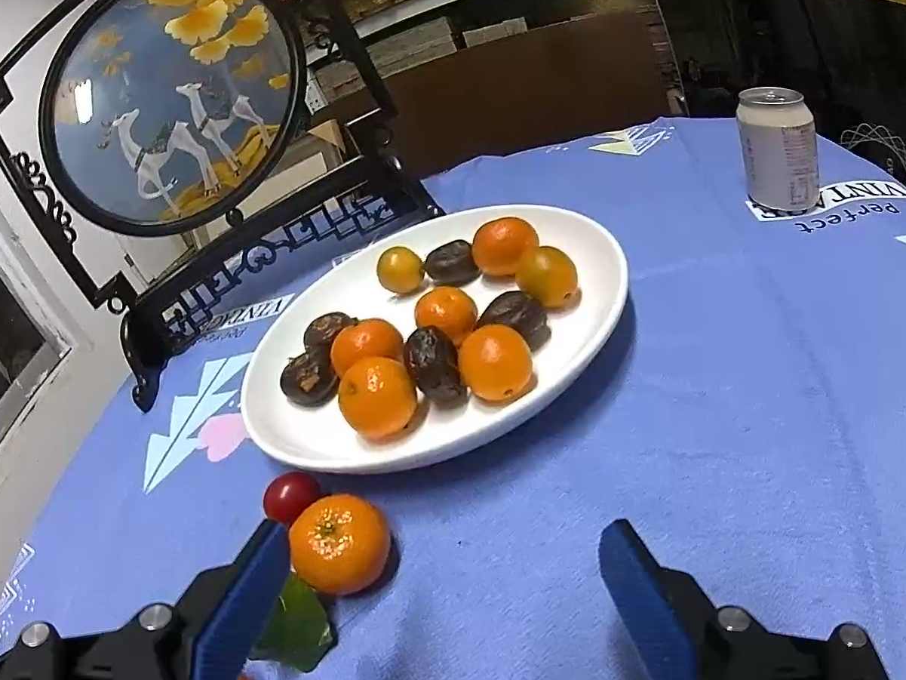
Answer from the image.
Would the white plate at pixel <314, 439> be right of centre in a horizontally flipped copy of this image?
=> yes
Which side of the photo, top or bottom, should a crop start from so that the can at pixel <775, 122> disappears before the dark brown wrinkled fruit at pixel <432, 361>?
=> top
If the dark brown wrinkled fruit at pixel <432, 361> were exchanged with the red cherry tomato at pixel <290, 493>, would the dark brown wrinkled fruit at pixel <432, 361> have to travel leftward in the camera's view?
=> yes
As a shutter curtain closes across the frame starting from the left, which is hidden last, the bigger tangerine at pixel <339, 538> or the can at pixel <775, 122>?
=> the can
Scanning this photo from top to bottom, which do you reach first, the can at pixel <775, 122> or the bigger tangerine at pixel <339, 538>?
=> the can
Numbering the items starting from the image's right edge, which gets number 1, the red cherry tomato at pixel <290, 493> or the can at pixel <775, 122>?
=> the can
